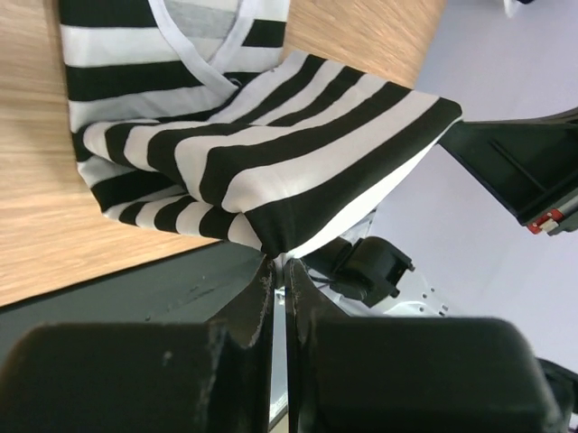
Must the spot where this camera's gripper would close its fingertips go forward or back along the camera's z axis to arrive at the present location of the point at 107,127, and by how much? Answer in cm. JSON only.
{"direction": "forward", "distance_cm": 4.4}

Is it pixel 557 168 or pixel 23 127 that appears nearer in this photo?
pixel 23 127

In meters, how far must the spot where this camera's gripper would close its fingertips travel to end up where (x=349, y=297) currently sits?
0.358

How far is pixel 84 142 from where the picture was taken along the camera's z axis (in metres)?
0.203

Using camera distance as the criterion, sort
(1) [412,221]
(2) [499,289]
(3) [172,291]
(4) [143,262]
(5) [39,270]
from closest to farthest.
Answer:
(5) [39,270], (4) [143,262], (3) [172,291], (2) [499,289], (1) [412,221]

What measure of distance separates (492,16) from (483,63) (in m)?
0.075

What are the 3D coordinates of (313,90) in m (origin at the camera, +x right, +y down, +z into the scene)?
(0.018, -0.097, 0.269)

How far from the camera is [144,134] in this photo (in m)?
0.180

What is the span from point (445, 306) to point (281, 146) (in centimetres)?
38.7

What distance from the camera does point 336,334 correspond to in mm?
34

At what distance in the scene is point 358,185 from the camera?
0.170 metres

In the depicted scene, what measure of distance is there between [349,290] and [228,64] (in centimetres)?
31.6

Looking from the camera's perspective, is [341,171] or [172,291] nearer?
[341,171]

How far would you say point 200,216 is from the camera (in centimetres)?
18.2

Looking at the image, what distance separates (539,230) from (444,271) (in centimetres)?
54.6

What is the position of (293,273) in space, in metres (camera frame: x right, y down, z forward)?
(0.001, 0.018, 0.118)

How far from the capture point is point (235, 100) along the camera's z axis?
27.9 centimetres

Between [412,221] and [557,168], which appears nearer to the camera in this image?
[557,168]

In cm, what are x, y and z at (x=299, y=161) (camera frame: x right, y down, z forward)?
(0.4, -2.7, 16.7)

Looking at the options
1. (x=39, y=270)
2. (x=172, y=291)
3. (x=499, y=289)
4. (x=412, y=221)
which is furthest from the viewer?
(x=412, y=221)

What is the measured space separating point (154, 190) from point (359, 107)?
0.482 ft

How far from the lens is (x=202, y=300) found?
0.387 meters

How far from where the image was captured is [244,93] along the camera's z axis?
282 millimetres

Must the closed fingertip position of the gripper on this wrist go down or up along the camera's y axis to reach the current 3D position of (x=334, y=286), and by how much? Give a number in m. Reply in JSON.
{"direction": "down", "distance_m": 0.075}

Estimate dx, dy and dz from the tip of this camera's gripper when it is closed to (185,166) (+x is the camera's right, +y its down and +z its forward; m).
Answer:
(-0.045, -0.042, 0.016)

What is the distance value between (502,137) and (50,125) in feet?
0.915

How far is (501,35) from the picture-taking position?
1.980 ft
